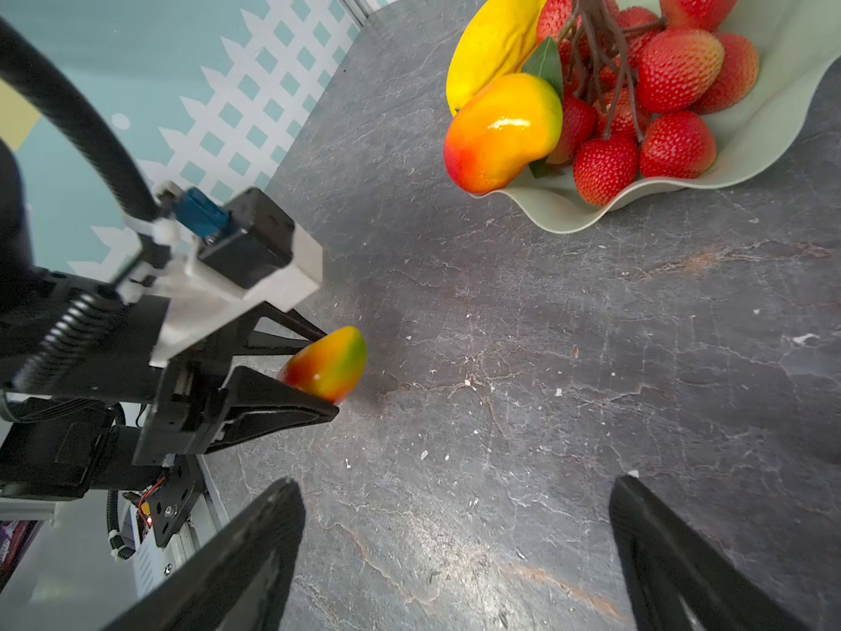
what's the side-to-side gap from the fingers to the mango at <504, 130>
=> Right 2.4 cm.
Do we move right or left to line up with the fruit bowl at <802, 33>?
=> Right.
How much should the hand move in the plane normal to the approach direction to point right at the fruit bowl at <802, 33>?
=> Right 17.7 cm, up 12.4 cm.
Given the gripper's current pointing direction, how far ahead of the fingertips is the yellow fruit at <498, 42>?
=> 21.3 cm.
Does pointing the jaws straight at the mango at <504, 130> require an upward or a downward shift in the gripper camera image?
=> Up.
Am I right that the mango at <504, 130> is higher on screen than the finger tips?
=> Yes.
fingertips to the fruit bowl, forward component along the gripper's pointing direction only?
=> 15.9 cm.
